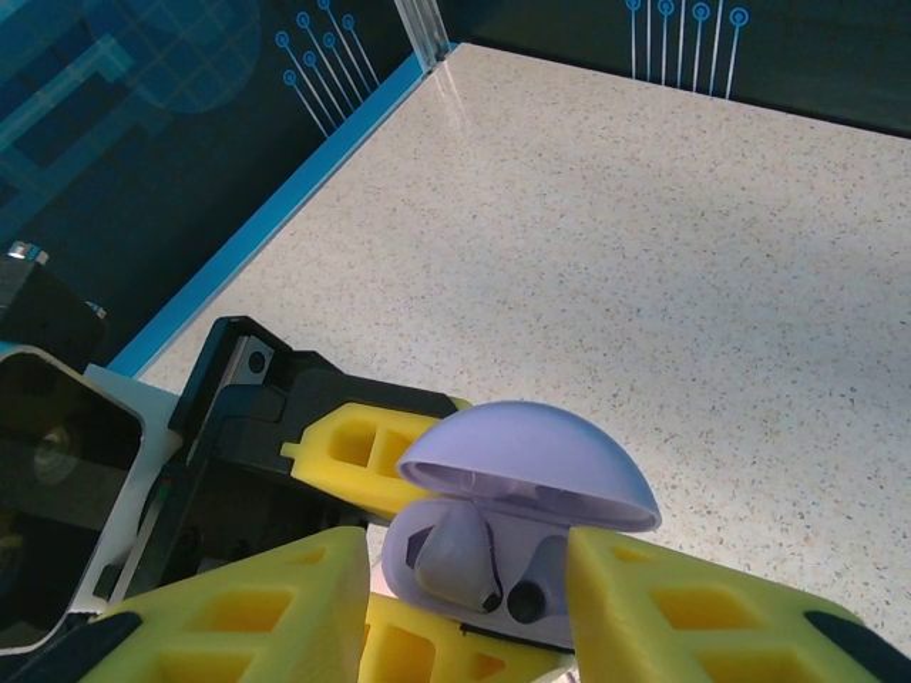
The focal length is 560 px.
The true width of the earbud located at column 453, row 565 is 14 mm.
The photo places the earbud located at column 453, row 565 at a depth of 95 mm.
